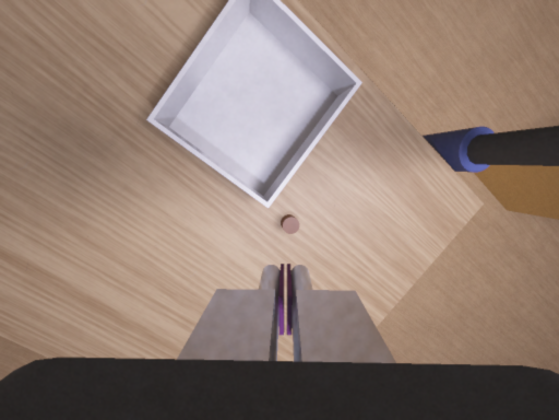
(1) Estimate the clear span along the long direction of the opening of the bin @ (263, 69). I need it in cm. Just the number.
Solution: 22.5
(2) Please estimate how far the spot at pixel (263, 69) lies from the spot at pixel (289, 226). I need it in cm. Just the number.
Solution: 27.5
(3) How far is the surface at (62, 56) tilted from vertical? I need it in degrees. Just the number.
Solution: 90
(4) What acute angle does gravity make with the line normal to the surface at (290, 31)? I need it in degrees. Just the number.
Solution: 90
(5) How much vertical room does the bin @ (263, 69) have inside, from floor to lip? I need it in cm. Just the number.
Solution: 7.3
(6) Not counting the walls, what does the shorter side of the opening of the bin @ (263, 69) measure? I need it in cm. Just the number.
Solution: 19.6
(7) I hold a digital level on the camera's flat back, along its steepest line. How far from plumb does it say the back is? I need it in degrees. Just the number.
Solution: 76
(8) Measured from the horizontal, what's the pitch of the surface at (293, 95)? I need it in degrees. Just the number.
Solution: 0
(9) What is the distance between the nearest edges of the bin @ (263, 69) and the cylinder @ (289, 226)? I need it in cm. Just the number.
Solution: 4.9
